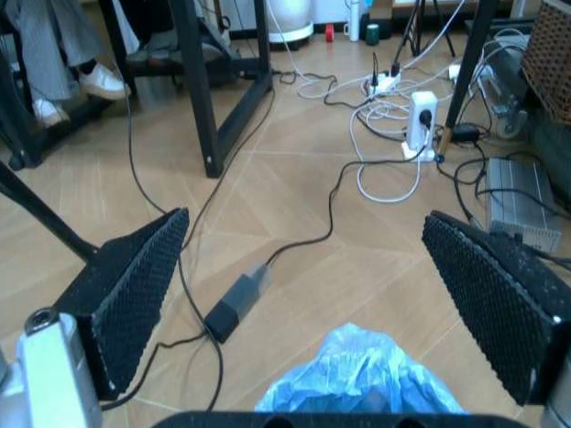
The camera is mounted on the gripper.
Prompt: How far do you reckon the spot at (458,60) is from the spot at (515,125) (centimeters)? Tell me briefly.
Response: The Euclidean distance from the spot at (458,60) to the spot at (515,125) measures 71.7 cm.

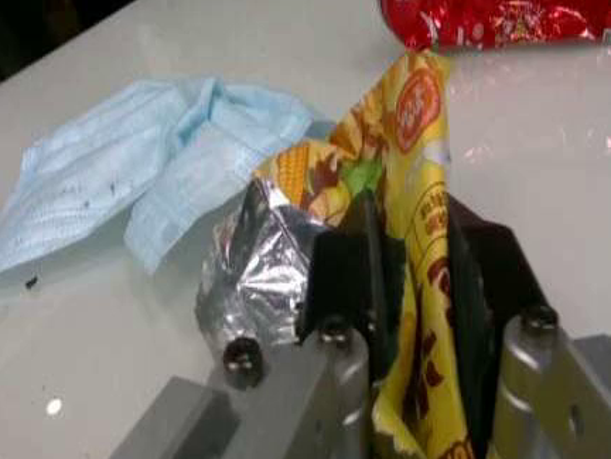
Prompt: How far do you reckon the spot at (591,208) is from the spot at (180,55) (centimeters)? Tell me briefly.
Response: The Euclidean distance from the spot at (591,208) to the spot at (180,55) measures 24.0 cm.

